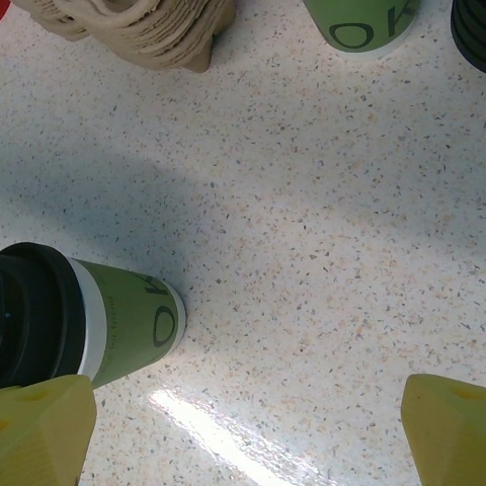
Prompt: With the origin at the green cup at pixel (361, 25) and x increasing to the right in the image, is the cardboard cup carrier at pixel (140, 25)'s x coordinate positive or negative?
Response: Negative.

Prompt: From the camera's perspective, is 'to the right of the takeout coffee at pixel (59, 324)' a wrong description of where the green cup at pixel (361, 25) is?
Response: No.

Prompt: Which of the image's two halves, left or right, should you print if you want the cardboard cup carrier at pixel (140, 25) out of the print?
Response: Right.

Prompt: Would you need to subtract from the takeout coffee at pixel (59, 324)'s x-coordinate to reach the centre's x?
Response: No.

